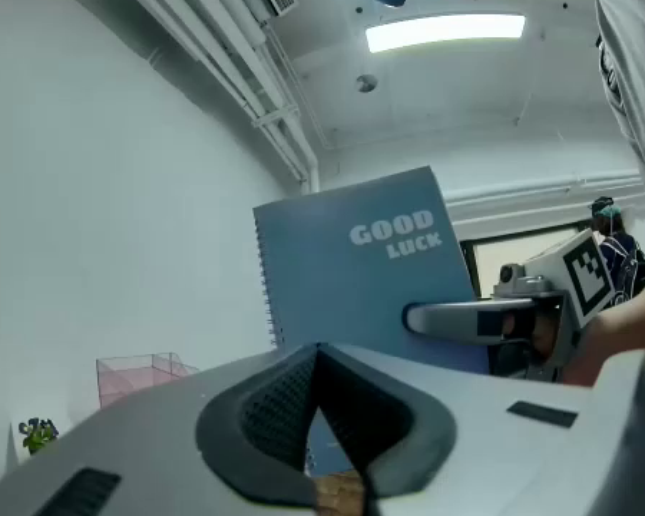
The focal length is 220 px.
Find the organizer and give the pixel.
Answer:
(142, 379)

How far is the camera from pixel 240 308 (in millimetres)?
1417

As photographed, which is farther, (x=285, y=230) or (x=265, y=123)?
(x=265, y=123)

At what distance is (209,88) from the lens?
1149 millimetres

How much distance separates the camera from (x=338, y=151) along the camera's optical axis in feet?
7.25

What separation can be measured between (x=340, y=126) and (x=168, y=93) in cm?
157.3

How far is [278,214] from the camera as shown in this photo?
202 millimetres

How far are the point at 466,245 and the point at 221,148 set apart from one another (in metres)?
2.42

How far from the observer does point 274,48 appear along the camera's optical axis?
3.683 ft

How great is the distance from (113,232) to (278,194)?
4.845 ft

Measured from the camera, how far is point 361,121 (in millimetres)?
1884

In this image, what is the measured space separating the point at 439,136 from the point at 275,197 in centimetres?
179.5

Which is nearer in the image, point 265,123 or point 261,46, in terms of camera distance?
point 261,46

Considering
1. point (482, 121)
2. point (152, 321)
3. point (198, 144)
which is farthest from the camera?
point (482, 121)

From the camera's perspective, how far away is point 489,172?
1704 millimetres

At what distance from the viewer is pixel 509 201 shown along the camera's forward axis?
1602 millimetres

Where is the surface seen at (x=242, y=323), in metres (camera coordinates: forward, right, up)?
(1.433, -0.548, -0.462)

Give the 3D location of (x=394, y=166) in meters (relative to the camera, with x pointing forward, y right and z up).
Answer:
(2.007, 0.736, 0.904)
